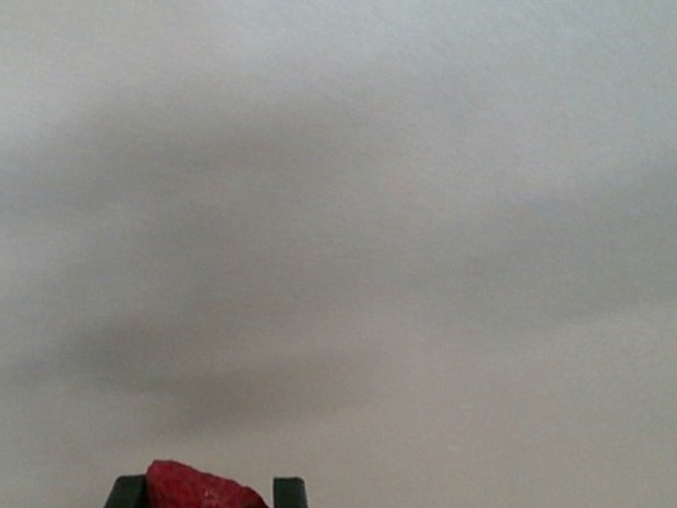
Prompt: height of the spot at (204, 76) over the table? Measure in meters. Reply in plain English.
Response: It's 0.00 metres up.

